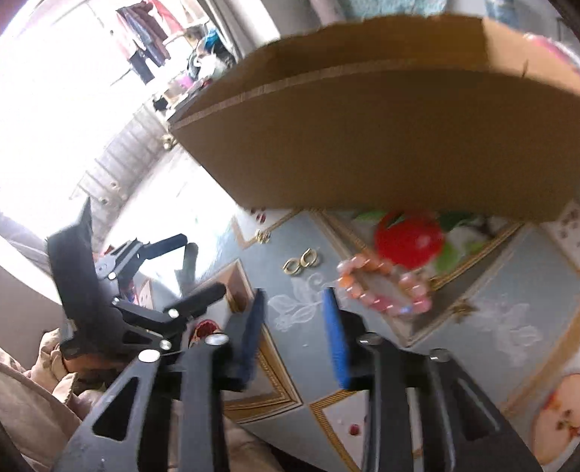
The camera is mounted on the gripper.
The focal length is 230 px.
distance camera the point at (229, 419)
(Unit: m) 0.120 m
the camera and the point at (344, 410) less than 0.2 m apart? Yep
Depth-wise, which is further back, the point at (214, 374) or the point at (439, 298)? The point at (439, 298)
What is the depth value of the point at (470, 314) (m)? 0.098 m
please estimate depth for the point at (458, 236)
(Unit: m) 0.125 m
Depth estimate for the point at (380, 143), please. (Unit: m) 0.110 m
